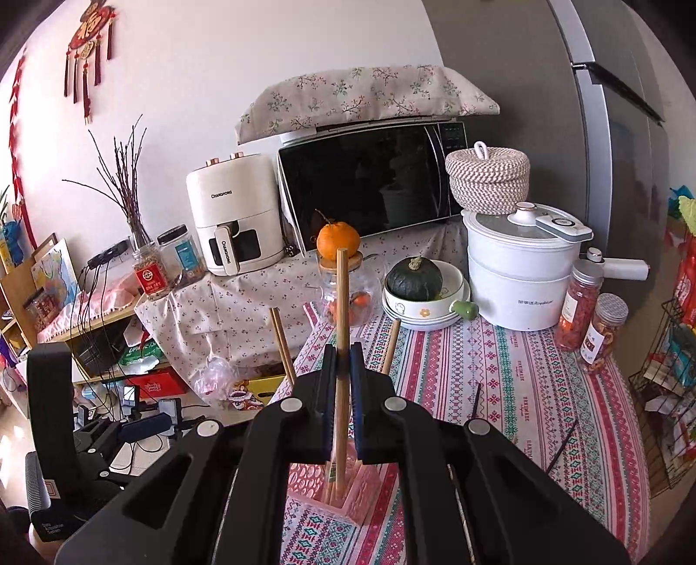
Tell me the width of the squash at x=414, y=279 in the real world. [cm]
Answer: 10.3 centimetres
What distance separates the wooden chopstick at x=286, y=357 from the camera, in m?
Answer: 0.223 metres
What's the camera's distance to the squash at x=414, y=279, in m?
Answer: 0.452 metres
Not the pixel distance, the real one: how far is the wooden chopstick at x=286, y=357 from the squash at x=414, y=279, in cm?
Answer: 29.6 centimetres
